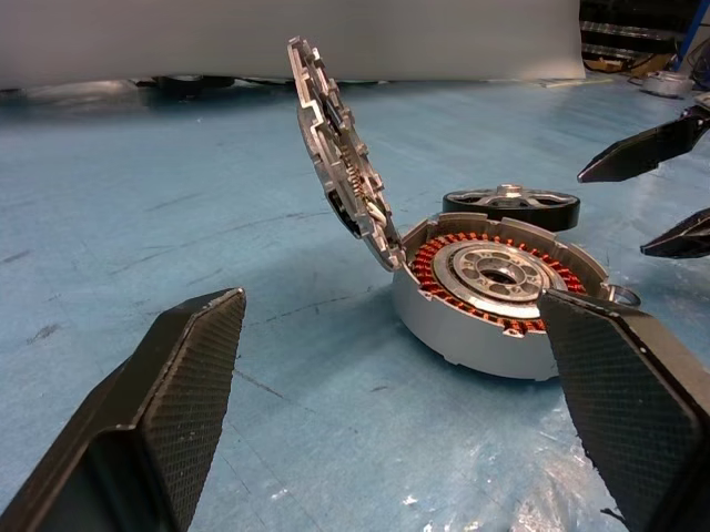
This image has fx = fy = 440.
> Is point (254, 226) less than 0.57 m away from where the picture was taken?
Yes
> Find the distance between point (376, 282) and the camera.
~0.227 m
> I want to know how far point (504, 252) is from the camera.
~0.207 m
> Point (254, 226) is how far from point (44, 175)?
~0.161 m
> Which is closer: point (44, 175), point (661, 468)?
Point (661, 468)
> Guess how far point (81, 362) is from the lens.
~0.162 m
